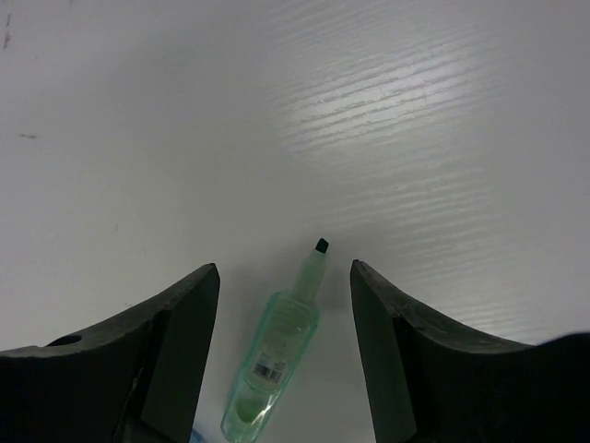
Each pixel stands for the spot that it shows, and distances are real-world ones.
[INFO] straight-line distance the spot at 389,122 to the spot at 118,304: 169 millimeters
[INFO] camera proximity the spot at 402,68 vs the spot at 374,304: the spot at 374,304
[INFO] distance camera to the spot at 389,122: 171 millimeters
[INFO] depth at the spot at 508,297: 172 millimeters
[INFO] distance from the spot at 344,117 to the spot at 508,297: 116 millimeters
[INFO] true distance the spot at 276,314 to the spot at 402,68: 130 millimeters
